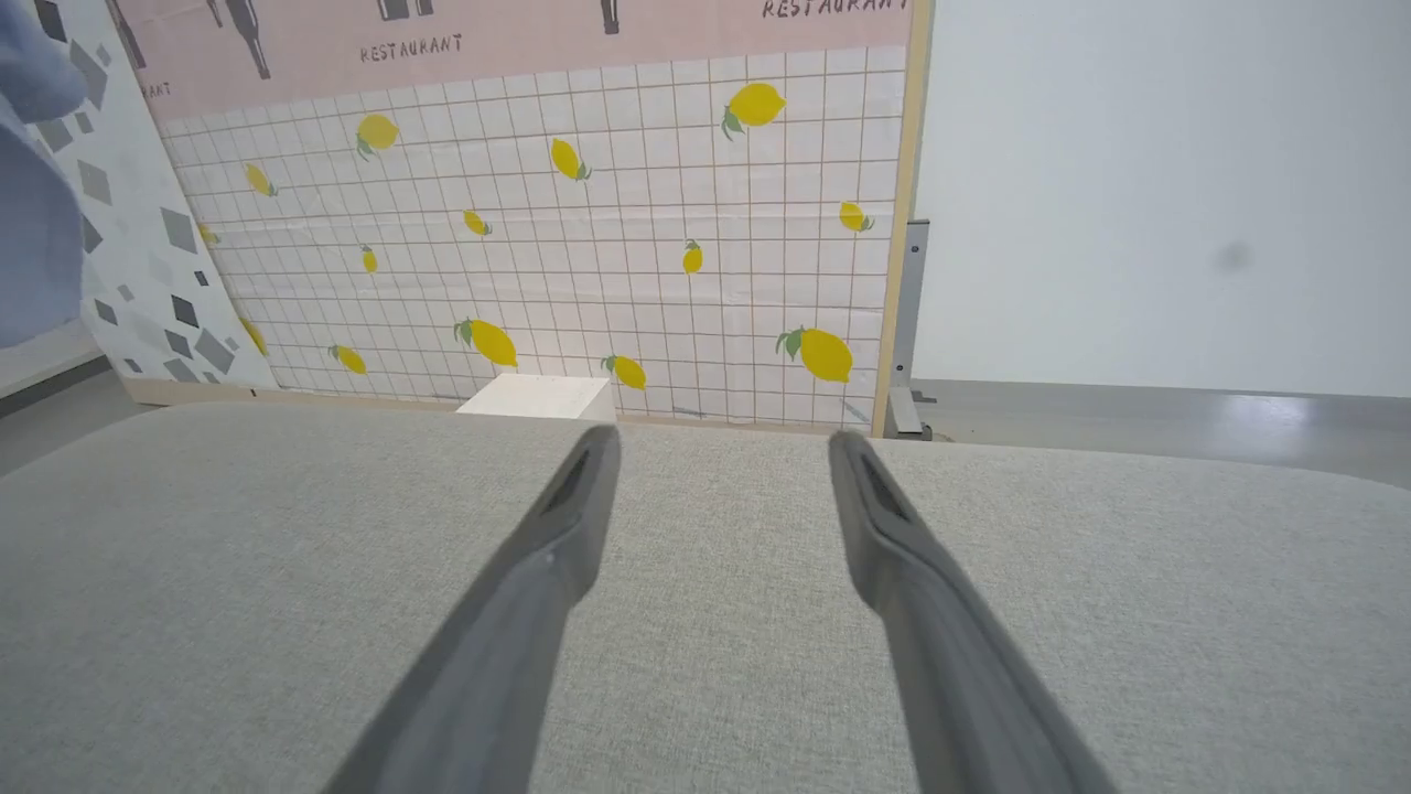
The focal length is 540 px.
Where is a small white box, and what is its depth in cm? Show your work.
Pixel: (521, 395)
Endpoints: (477, 392), (612, 400)
Size in pixels = √((612 - 477)² + (400 - 392)²) = 135 px
Physical size ≈ 24.1 cm
Depth = focal length · physical size / size in pixels = 540 · 24.1 / 135 = 96.4 cm
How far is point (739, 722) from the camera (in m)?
0.197
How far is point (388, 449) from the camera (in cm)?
39.3
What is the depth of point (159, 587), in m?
0.273
